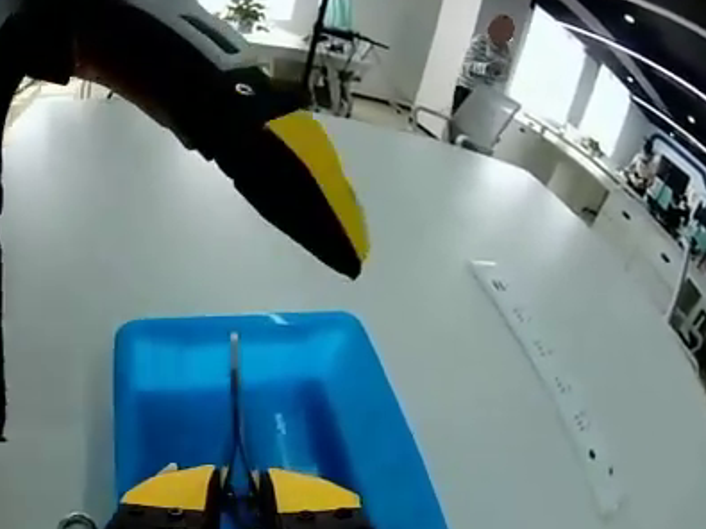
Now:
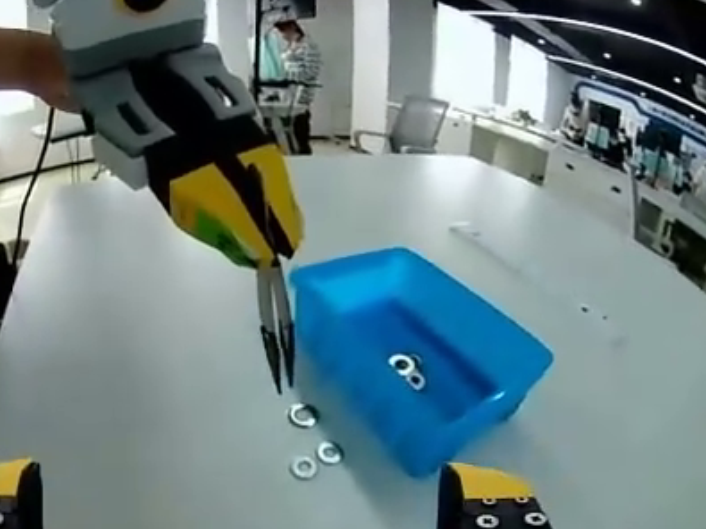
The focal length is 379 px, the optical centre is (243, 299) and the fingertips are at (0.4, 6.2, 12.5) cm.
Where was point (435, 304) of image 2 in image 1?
[354, 405]
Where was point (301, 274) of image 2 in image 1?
[128, 331]
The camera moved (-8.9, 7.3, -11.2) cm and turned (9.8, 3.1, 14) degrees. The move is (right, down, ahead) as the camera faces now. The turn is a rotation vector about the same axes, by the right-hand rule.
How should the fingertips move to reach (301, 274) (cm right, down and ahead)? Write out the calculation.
Same point in image 1: (128, 331)
Lens distortion: small
Without the rotation = (128, 331) rotated by (-9.8, -3.1, -14) degrees = (121, 430)
Shift in x = 121 − 301 = -180 px
Pixels from centre = 121 − 243 = -122 px
Depth = (focal length × move right − pixels from centre × move ahead) ÷ shift = (379 × (-8.9) − (-122) × (-11.2)) ÷ (-180) = (-3373.1 − 1366.4) ÷ (-180) = -4739.5 ÷ (-180) = 26.3 cm
Right of the camera = (x − centre x) × depth ÷ focal length = (301 − 243) × 26.3 ÷ 379 = 4.0 cm
Down from the camera = (y − centre y) × depth ÷ focal length = (274 − 299) × 26.3 ÷ 379 = -1.7 cm
From the fingertips = (right, down, depth) − fingertips = (4.0, -1.7, 26.3) − (0.4, 6.2, 12.5) = (3.6, -7.9, 13.8) cm
Is that point where the fingertips would close? no
